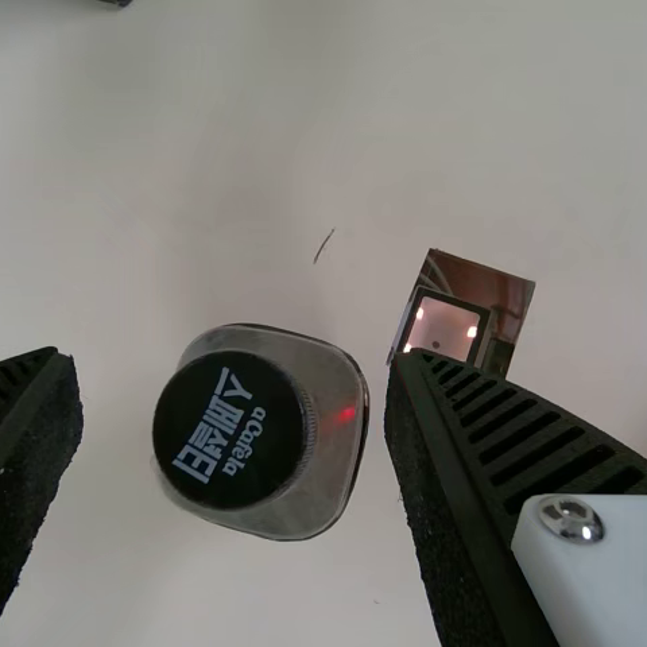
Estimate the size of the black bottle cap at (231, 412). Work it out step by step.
Physical size ≈ 3.7 cm
Opposite edges: (231, 352), (231, 508)
Size in the image = 508 - 352 = 156 px
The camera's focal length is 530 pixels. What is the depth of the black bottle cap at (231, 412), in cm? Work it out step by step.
Distance from the camera = focal length · physical size / size in the image = 530 · 3.7 / 156 = 12.6 cm
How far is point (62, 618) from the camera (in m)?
0.284
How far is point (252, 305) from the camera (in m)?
0.302
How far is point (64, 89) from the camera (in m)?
0.347
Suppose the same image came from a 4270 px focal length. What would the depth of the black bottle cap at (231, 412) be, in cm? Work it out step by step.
Distance from the camera = focal length · physical size / size in the image = 4270 · 3.7 / 156 = 101.3 cm
